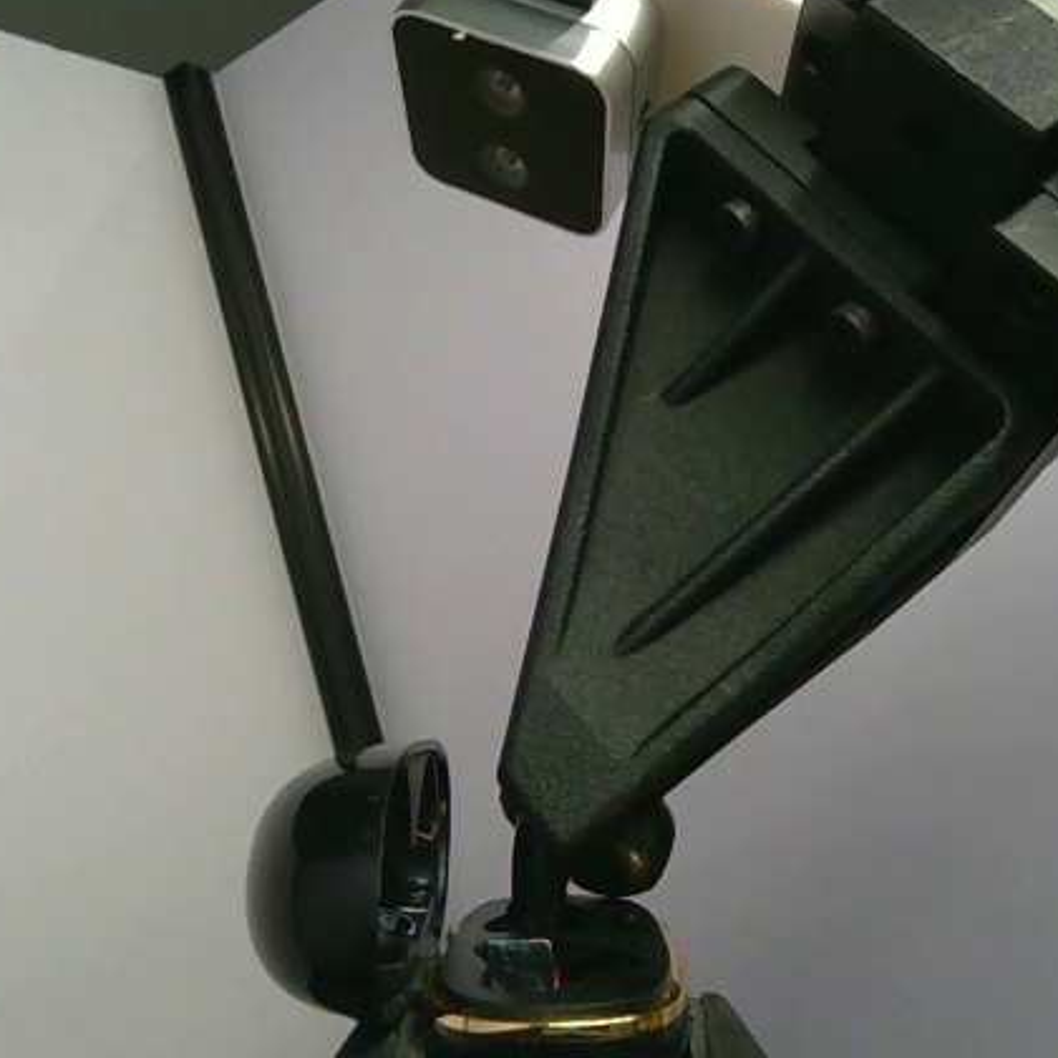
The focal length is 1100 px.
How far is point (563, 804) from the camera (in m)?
0.120
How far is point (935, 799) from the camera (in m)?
0.649
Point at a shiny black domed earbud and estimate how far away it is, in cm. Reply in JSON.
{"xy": [351, 845], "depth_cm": 11.0}
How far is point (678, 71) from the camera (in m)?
0.182
